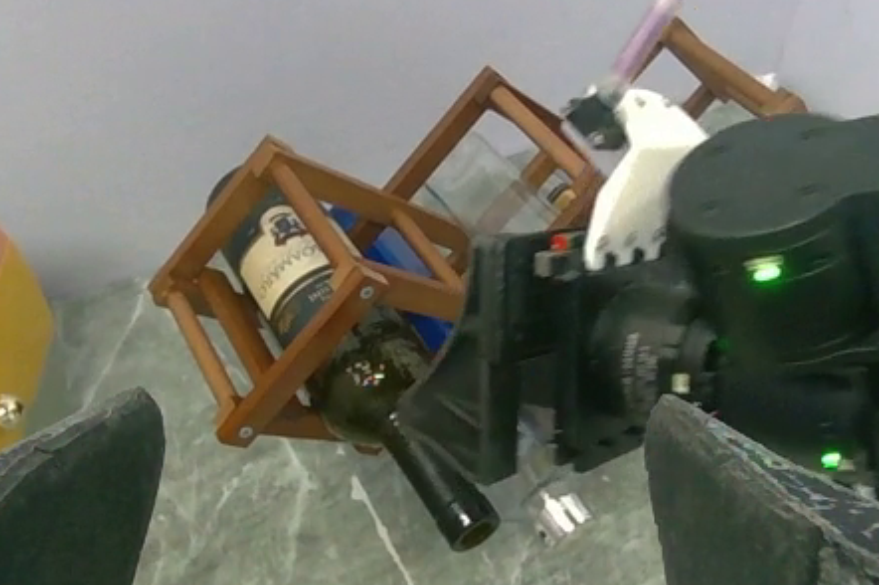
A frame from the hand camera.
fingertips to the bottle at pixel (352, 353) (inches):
12.9
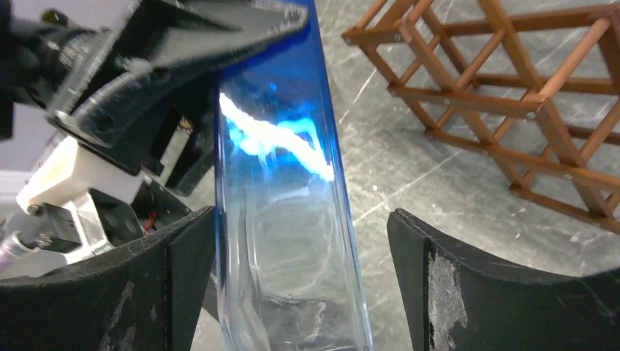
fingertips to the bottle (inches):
0.7
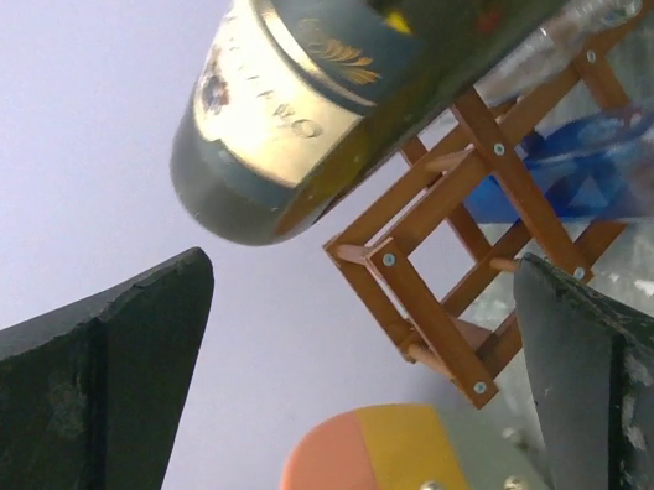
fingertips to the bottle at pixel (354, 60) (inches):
2.1
